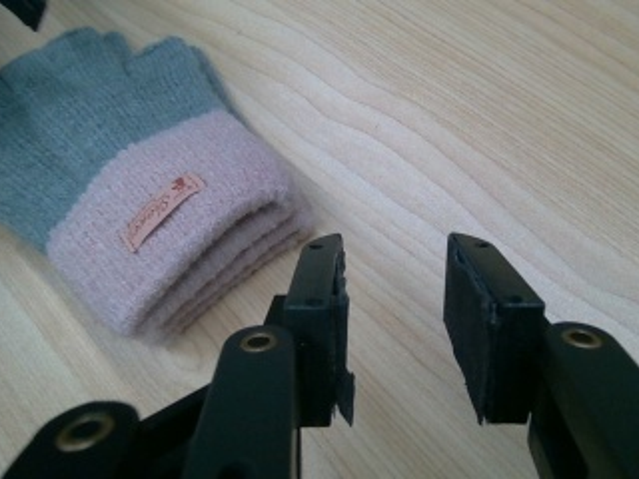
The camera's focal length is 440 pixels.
1. Could you estimate how far pixel (194,218) is from the camera?
14.2 cm.
2. Depth estimate for pixel (102,210), please.
15.2 cm.
3. nearer the camera? pixel (448,436) or pixel (470,148)
Pixel (448,436).
